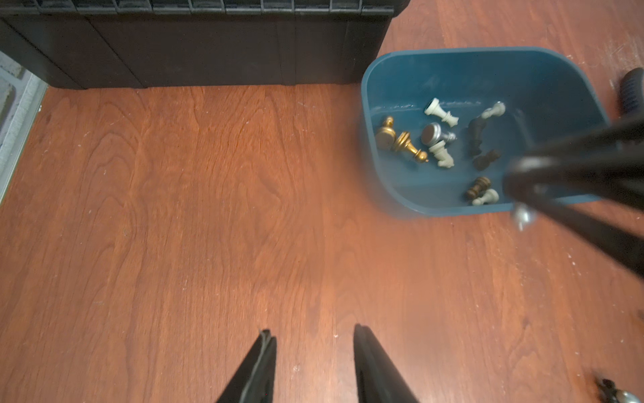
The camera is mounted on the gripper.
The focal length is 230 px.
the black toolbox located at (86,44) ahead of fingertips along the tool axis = 19.7 cm
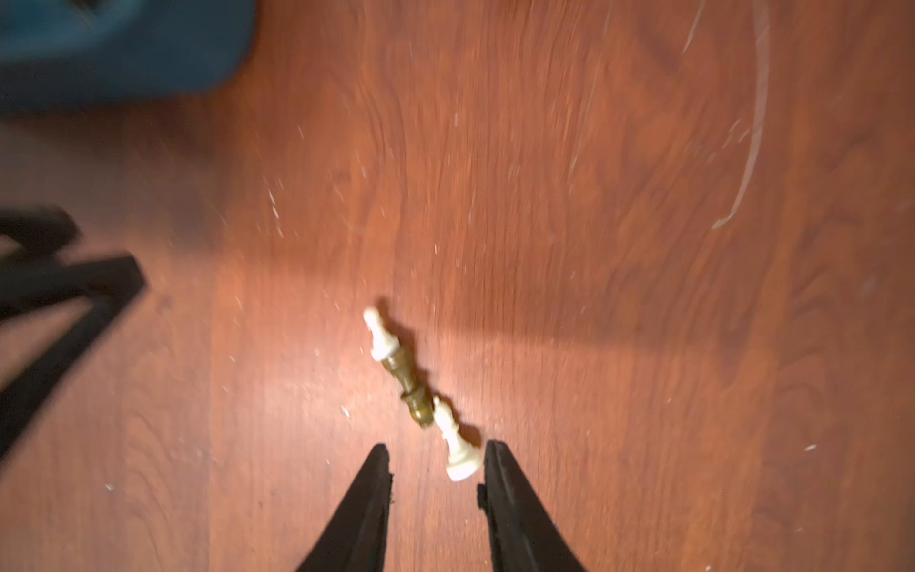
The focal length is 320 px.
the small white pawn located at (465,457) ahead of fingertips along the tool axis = 5.3 cm
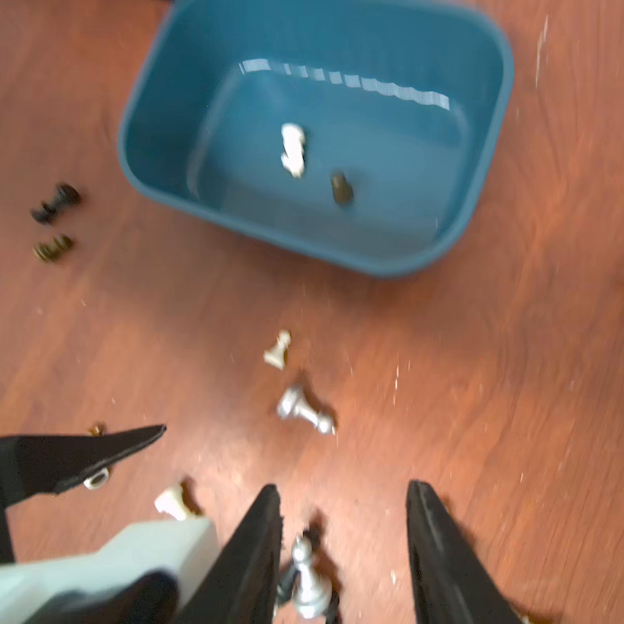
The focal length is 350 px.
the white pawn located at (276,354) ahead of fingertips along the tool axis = 15.3 cm
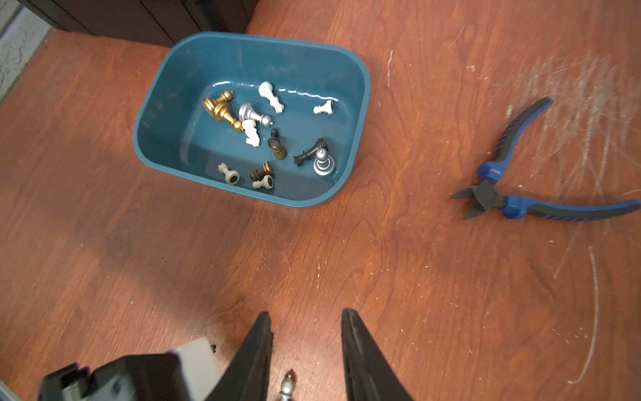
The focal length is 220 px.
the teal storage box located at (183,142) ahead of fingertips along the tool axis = 24.1 cm
